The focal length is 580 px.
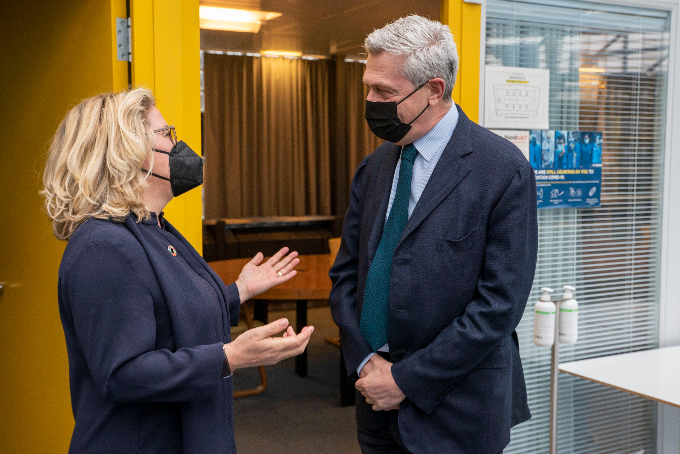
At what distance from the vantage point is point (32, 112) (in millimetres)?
2176

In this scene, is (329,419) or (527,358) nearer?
(527,358)

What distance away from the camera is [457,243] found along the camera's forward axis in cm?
149

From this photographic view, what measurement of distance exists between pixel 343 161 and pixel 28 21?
6.37 meters

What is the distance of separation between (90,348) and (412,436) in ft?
2.74

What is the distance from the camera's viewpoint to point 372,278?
1.60 meters

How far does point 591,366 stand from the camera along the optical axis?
91.6 inches

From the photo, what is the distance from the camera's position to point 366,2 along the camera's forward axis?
203 inches

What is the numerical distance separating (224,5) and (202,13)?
399 mm

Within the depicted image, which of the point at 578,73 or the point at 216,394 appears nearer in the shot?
the point at 216,394

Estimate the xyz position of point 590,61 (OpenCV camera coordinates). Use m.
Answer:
(1.06, -0.70, 2.46)

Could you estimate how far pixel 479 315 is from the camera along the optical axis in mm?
1453

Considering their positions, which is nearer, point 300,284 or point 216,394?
point 216,394

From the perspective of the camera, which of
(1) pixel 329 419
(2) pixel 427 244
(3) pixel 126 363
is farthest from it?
(1) pixel 329 419

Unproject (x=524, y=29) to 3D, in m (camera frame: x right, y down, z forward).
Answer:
(0.74, -0.80, 2.34)

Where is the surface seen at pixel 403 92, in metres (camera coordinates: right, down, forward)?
(0.17, -0.36, 1.56)

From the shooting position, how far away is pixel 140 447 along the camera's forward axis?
1.26m

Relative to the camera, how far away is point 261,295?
3.69 m

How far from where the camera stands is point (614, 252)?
2592 mm

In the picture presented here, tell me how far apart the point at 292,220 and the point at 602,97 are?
19.0 feet

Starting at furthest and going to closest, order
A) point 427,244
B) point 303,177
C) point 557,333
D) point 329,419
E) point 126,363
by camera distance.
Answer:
1. point 303,177
2. point 329,419
3. point 557,333
4. point 427,244
5. point 126,363

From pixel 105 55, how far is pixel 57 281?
2.33ft

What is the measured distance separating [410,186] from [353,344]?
0.47 meters
